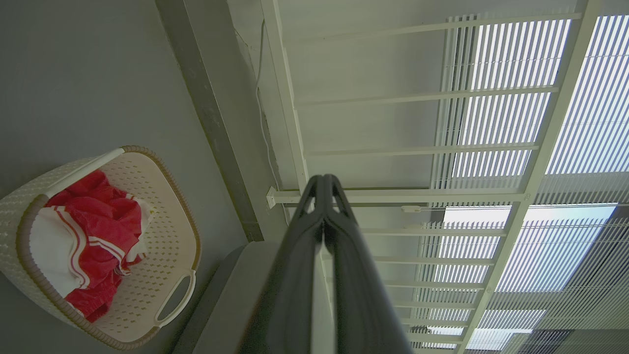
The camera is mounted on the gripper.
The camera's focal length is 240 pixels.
Report the depth value at the basket @ x=166, y=231. (in metres) A rough figure will do.
=> 0.49m.
What's the camera depth reading for point x=187, y=167 (metres)? A rough figure will do.
=> Roughly 0.67m.
If I'm looking through this camera, how far away is point x=531, y=226 (metres)? A rough figure will do.
=> Its depth is about 1.07m.
Would you say point x=160, y=53 is behind point x=552, y=98, depth-wise, from the camera's view?
=> nope
Which of these is closer to the viewer: point x=558, y=69 or point x=75, y=39?
=> Point x=75, y=39, it seems.
Guess how far point x=560, y=241 is from the lens. (in metres) A rough figure will do.
=> Estimated at 1.08m.
Q: distance between point x=75, y=39 and the basket @ x=166, y=231 (metres)? A rough figure will do.
=> I'd say 0.39m.
What is the true 3D distance from point x=160, y=53 to point x=187, y=167 (metres)? A rough figure will do.
=> Somewhere around 0.30m.
